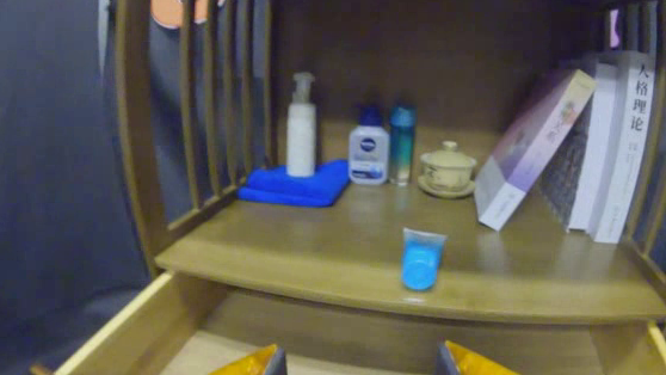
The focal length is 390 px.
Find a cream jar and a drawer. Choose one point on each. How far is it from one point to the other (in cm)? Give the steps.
Cream jar: pixel (448, 170), depth ≈ 53.7 cm
Drawer: pixel (122, 343), depth ≈ 27.6 cm
Gap across the image ≈ 39.5 cm
Depth gap = 53.7 − 27.6 = 26.1 cm
Straight-line distance = √(gap across the image² + depth gap²) = √(39.5² + 26.1²) = 47.3 cm
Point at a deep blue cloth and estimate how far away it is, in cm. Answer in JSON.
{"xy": [296, 185], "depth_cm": 52.7}
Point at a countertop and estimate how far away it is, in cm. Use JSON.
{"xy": [552, 276], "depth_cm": 34.4}
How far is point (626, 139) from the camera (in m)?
0.36
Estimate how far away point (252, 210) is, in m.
0.48
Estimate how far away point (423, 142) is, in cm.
60.9
